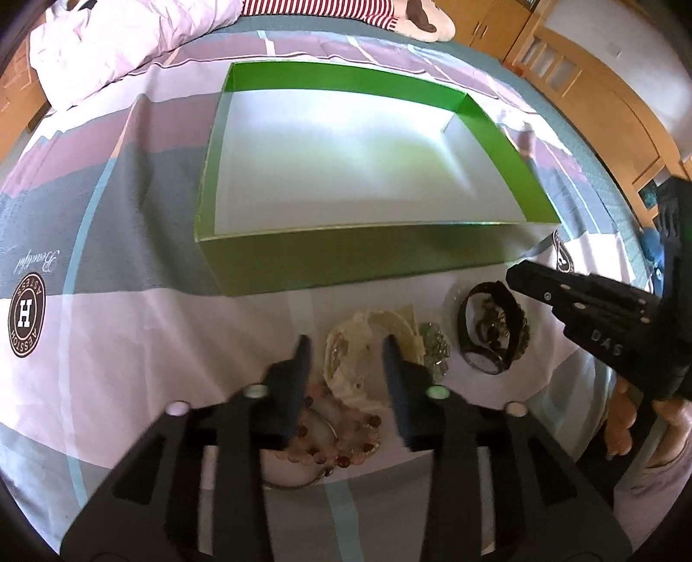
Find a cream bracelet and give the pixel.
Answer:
(368, 342)

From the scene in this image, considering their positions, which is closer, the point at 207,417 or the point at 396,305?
the point at 207,417

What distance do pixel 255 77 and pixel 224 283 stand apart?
0.201 m

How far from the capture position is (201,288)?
0.160 meters

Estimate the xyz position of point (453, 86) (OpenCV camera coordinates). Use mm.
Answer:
(232, -410, 435)

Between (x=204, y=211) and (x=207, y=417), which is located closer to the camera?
(x=207, y=417)

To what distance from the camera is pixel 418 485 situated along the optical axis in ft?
0.442

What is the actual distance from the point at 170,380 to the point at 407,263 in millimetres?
174

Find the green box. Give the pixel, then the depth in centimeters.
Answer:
(346,260), 15.0 centimeters

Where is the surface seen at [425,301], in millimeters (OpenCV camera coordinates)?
(61, 20, 195)

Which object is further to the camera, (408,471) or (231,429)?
(408,471)

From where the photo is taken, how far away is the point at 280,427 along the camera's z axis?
0.064m

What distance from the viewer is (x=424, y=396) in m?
0.077

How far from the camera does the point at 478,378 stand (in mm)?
178

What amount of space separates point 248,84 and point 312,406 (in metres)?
0.280

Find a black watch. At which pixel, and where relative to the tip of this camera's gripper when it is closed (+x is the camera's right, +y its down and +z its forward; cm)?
[485,333], offset (11.4, 1.3, 6.3)

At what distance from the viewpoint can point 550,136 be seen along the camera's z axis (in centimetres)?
50.9

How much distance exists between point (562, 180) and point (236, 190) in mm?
575

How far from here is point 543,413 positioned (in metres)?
0.173

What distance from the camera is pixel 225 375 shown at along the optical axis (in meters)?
0.141
